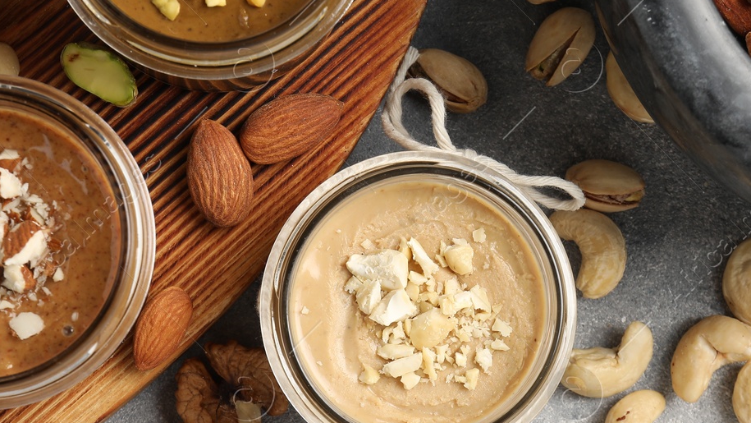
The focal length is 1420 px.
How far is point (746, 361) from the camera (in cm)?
27.6
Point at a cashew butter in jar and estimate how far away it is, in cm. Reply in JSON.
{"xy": [419, 310], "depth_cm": 23.9}
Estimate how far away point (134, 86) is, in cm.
24.1
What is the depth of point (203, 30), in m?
0.23
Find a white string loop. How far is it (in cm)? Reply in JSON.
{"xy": [447, 145], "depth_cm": 24.9}
